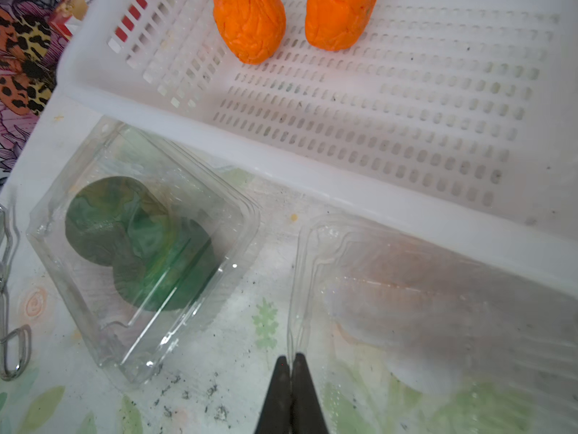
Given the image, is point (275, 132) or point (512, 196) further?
point (275, 132)

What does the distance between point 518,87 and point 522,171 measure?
0.06 metres

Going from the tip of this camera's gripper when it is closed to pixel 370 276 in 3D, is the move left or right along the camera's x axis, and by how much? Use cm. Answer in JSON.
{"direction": "right", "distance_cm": 5.9}

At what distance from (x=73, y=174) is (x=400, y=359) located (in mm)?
409

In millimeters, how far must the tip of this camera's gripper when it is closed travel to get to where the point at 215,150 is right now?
95

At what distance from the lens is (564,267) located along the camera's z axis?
7.0 cm

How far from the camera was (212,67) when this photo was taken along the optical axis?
0.27 m

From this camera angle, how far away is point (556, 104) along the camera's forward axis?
0.569 ft

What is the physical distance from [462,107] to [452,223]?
6.22 inches

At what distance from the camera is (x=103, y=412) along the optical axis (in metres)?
0.21

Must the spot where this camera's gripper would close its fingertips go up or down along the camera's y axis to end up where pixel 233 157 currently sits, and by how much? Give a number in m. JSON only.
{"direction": "up", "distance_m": 0.080}

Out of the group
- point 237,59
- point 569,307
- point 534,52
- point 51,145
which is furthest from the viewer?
point 51,145

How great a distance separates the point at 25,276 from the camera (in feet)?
0.93

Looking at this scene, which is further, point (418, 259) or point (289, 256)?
point (289, 256)

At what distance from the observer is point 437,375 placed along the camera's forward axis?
149mm

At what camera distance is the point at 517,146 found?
172 mm

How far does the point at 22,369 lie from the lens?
24.6 centimetres

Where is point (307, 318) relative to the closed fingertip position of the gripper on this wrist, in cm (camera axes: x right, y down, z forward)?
(1.4, 1.7, 8.7)

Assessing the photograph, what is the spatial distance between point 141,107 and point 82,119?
0.923 feet

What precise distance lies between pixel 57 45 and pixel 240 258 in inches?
20.55

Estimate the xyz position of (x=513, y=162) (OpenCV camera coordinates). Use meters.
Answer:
(0.156, -0.035, 0.170)

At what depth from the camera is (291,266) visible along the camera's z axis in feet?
0.64

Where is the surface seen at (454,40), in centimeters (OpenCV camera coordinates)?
(14.1, -14.0, 21.2)

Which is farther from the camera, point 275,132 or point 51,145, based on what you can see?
point 51,145

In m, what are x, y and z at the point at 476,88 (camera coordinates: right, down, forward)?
(0.146, -0.093, 0.193)

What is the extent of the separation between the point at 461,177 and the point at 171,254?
0.696ft

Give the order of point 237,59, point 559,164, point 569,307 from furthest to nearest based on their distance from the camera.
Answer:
point 237,59 > point 559,164 > point 569,307
